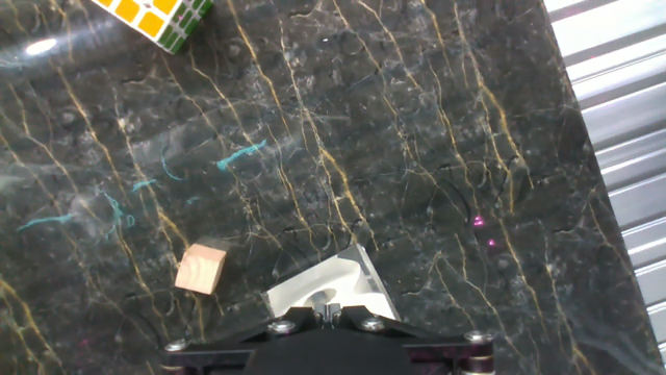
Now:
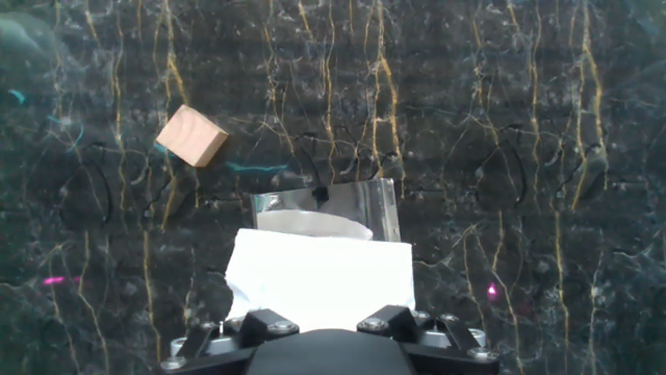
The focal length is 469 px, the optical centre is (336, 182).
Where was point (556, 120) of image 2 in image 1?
[475, 149]
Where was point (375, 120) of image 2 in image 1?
[335, 199]
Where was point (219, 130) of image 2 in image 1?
[218, 256]
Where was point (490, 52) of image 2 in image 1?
[405, 116]
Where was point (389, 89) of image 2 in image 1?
[337, 172]
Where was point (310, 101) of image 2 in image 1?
[280, 203]
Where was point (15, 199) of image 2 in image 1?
[84, 357]
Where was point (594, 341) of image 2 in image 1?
[561, 304]
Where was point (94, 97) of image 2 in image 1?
[112, 262]
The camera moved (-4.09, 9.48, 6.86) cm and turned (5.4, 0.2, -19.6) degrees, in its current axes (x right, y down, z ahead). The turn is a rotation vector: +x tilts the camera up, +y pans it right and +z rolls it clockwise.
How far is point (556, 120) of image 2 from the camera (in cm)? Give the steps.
In image 1: (475, 149)
Lens distortion: small
Corrected for the turn = (475, 149) rotated by (-5.4, -0.2, 19.6) degrees = (469, 241)
Shift in y = 241 - 120 = 121 px
Pixels from centre = 241 - 182 = 59 px
Depth = (focal length · move down - pixels from centre · move ahead) / shift = (469 · 9.48 - 59 · 6.86) / 121 = (4446.12 - 404.74) / 121 = 4041.38 / 121 = 33.4 cm
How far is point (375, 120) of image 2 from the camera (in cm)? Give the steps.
In image 1: (335, 199)
Lens distortion: small
Corrected for the turn = (335, 199) rotated by (-5.4, -0.2, 19.6) degrees = (320, 241)
Shift in y = 241 - 120 = 121 px
Pixels from centre = 241 - 182 = 59 px
Depth = (focal length · move down - pixels from centre · move ahead) / shift = (469 · 9.48 - 59 · 6.86) / 121 = (4446.12 - 404.74) / 121 = 4041.38 / 121 = 33.4 cm
